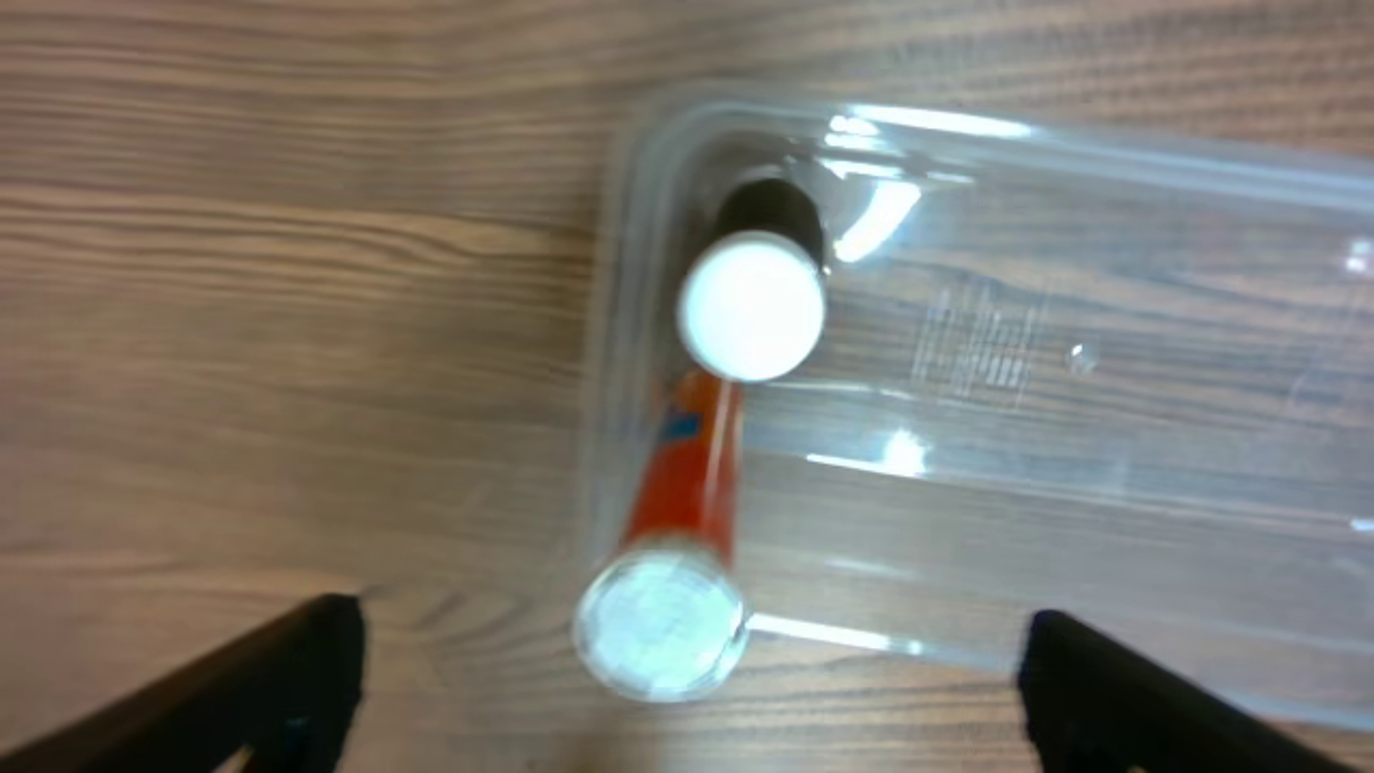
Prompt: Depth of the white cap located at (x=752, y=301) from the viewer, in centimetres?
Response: 14cm

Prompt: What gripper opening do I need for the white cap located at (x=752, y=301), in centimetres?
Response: 3cm

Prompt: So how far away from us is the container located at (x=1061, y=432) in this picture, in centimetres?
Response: 26cm

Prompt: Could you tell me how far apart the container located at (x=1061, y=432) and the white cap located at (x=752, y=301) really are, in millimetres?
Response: 179mm

